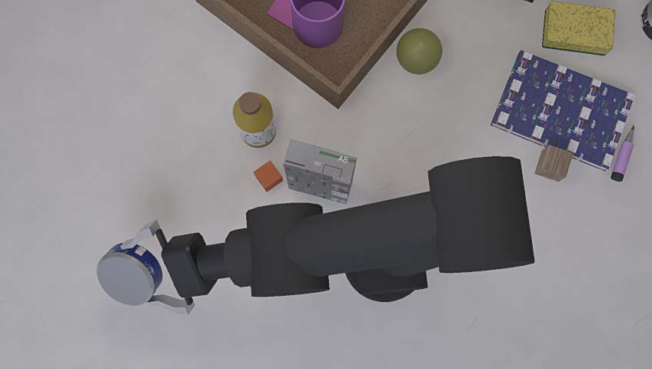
Operator: Where along the depth axis is the cube near (553, 163), counting from the camera?
Robot: The cube near (553, 163) has a depth from the camera of 1165 mm.
Operator: i need the depth for the book near (563, 110)
Robot: In camera coordinates, the book near (563, 110) has a depth of 1208 mm.
Operator: Range to the bottle near (254, 119)?
Robot: Measured from the camera, the bottle near (254, 119) is 1091 mm away.
Operator: Say how far the cube near (553, 163) is from the ball near (419, 51).
Robot: Measured point to point, the cube near (553, 163) and the ball near (419, 51) are 270 mm apart.
Operator: Tell me the distance from the viewpoint to the spot at pixel (33, 224).
Robot: From where the picture was taken, the spot at pixel (33, 224) is about 1183 mm away.
Operator: Estimate how far from the lens the ball near (419, 51) is.
Robot: The distance from the camera to the ball near (419, 51) is 1168 mm.
Operator: Quick check: how far is the book near (563, 110) from the spot at pixel (33, 224)?
Robot: A string stretched from the book near (563, 110) to the spot at pixel (33, 224) would measure 854 mm.
